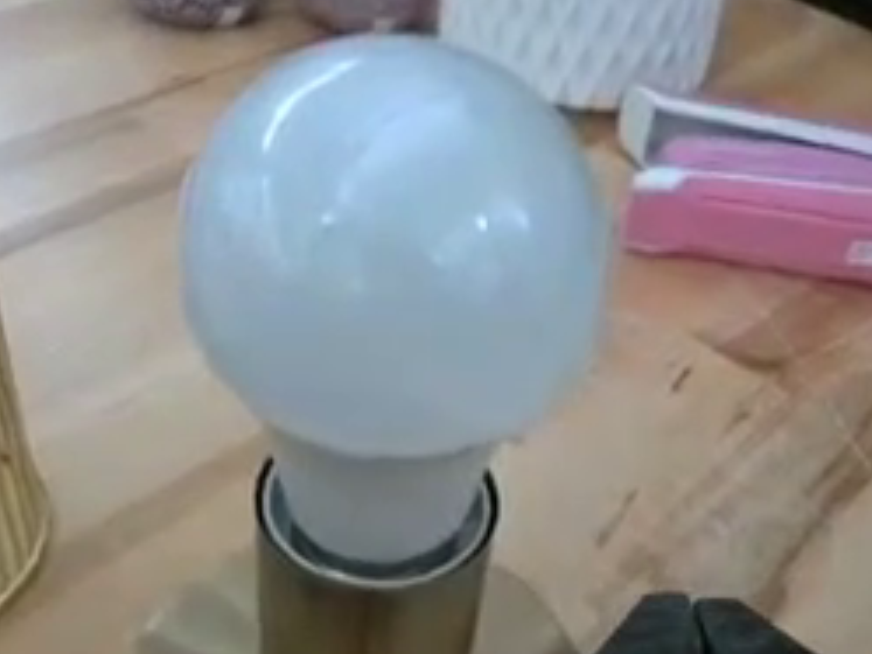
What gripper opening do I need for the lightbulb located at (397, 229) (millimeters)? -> 55 millimeters
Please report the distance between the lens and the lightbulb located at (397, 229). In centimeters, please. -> 14.0 centimeters
